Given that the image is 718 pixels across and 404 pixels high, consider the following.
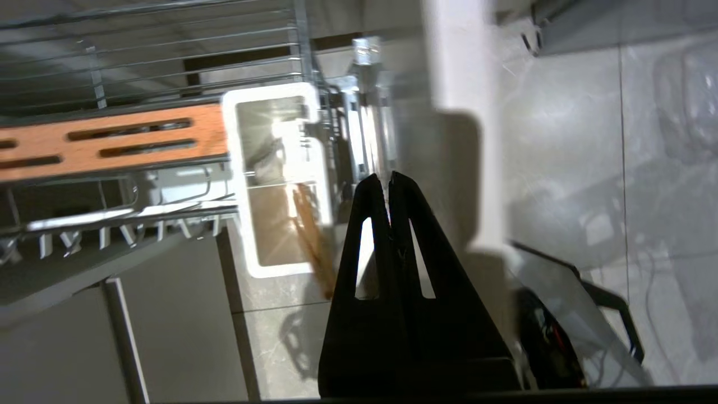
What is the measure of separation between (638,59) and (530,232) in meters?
0.454

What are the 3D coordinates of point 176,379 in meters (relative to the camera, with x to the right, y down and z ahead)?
(-0.298, 0.284, 0.596)

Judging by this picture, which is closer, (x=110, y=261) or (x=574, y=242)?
(x=110, y=261)

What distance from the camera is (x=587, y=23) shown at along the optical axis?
0.615 meters

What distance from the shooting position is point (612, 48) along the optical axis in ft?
2.639

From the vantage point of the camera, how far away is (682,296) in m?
0.906

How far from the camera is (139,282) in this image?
54.4cm

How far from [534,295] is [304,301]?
1.856 ft

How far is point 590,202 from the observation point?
2.861 ft

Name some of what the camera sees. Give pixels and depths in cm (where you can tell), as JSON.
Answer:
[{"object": "white caddy", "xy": [274, 179]}, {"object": "slotted board", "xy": [112, 139], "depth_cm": 33.3}]

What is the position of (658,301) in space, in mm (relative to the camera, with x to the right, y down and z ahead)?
(772, 240, 912)

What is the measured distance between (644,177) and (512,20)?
49.2 cm

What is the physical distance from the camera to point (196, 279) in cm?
71.4

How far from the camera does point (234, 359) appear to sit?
2.762ft

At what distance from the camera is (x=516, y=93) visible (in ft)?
2.691

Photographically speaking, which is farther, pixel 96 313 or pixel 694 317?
pixel 694 317

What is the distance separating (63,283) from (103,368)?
0.117 m

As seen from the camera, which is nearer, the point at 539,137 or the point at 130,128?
the point at 130,128
